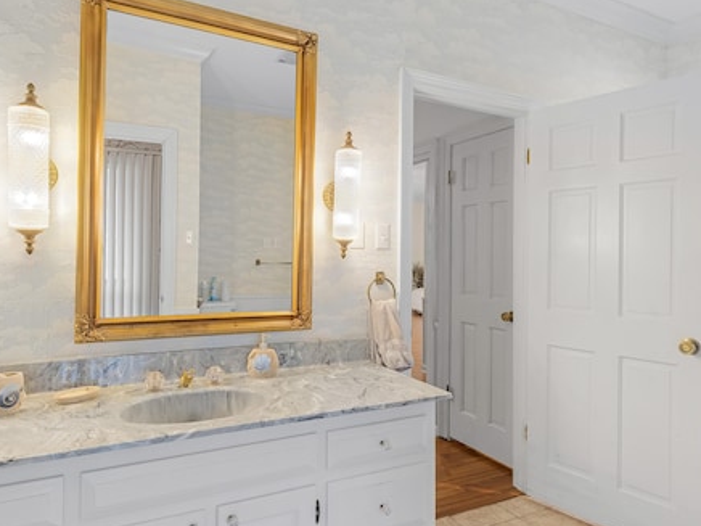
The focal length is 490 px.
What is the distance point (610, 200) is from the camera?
2461 mm

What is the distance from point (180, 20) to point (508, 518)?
272 centimetres

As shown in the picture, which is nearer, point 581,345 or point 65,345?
point 65,345

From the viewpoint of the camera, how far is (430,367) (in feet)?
12.6

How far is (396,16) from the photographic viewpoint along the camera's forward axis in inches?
89.4

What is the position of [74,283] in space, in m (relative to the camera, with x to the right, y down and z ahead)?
(-0.93, 0.07, 1.62)

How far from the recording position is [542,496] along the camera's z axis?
272 cm

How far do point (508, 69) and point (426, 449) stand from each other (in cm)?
200

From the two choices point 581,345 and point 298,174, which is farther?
point 581,345

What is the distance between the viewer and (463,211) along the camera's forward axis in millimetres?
3490

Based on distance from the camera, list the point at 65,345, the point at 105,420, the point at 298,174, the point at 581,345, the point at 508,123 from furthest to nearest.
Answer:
the point at 508,123 > the point at 581,345 > the point at 298,174 > the point at 65,345 > the point at 105,420

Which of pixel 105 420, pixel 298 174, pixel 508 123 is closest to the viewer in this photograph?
pixel 105 420

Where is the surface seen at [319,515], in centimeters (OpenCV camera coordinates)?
(-10, 77, 150)

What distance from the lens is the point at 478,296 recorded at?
3.37 m

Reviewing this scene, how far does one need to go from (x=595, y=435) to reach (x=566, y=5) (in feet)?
7.61

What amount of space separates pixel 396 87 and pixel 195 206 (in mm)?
1091

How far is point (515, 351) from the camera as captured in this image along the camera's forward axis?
2863 millimetres

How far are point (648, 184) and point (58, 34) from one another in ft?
8.21

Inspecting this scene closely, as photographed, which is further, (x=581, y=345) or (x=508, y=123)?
(x=508, y=123)

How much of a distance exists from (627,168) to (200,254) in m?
2.01

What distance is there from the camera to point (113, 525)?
121cm

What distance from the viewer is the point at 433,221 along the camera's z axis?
372cm

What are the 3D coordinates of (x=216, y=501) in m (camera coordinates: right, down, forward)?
(-0.37, 0.65, 1.35)
